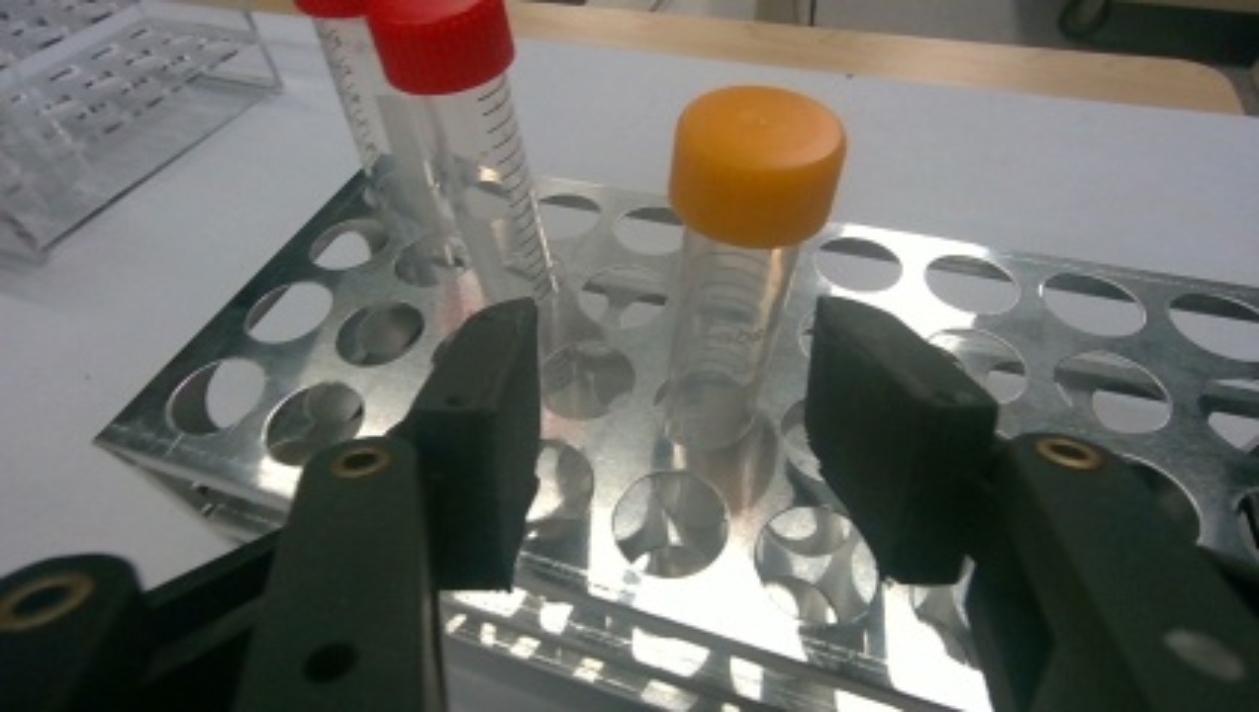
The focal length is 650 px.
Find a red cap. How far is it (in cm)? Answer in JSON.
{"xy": [443, 37], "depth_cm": 9.3}
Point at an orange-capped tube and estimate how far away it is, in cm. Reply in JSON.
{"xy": [758, 140], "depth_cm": 7.6}
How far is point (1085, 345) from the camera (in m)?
0.124
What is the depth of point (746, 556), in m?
0.102
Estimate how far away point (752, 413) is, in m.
0.114
